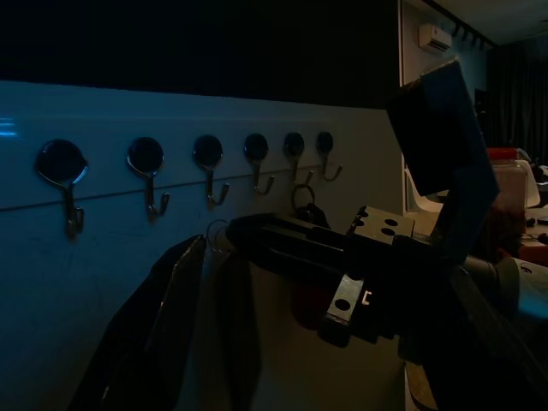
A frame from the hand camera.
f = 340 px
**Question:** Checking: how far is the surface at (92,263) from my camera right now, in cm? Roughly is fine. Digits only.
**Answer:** 16

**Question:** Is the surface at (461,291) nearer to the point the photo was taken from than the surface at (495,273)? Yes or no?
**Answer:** yes

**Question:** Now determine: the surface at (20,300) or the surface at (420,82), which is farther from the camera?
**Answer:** surface at (20,300)

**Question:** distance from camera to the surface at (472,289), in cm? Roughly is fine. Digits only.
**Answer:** 8

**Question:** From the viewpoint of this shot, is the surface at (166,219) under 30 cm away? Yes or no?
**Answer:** yes

